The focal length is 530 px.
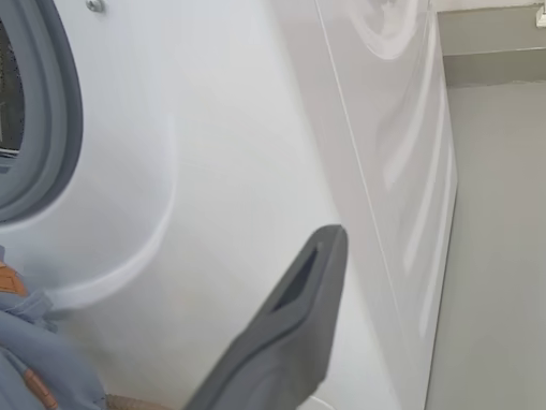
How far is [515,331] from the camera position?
1.790 feet

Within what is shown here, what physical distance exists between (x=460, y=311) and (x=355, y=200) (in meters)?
0.327

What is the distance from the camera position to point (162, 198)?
355 mm

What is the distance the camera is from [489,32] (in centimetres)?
94.3

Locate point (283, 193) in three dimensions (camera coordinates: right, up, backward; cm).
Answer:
(0.7, 0.7, -31.0)

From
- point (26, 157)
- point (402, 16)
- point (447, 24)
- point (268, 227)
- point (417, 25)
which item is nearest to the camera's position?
point (268, 227)

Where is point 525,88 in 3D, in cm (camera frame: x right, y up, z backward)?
(46.4, 21.7, -89.5)

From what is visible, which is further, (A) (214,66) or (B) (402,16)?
(B) (402,16)

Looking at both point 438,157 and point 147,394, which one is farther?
point 438,157

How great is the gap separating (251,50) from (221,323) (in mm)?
227

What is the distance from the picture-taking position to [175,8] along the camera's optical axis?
25.4cm

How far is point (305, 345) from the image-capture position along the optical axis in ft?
0.267

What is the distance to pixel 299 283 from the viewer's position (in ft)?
0.300

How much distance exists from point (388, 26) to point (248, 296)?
223mm

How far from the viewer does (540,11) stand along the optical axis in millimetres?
909

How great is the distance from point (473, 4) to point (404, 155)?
733 mm

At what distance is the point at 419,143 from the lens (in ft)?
1.629

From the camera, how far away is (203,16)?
0.827 feet

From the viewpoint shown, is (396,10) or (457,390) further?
(457,390)

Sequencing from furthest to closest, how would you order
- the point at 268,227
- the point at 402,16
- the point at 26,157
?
1. the point at 402,16
2. the point at 26,157
3. the point at 268,227

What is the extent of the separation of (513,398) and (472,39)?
27.52 inches

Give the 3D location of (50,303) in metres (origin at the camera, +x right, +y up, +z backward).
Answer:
(-0.158, -0.071, -0.461)

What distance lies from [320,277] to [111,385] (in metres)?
0.494
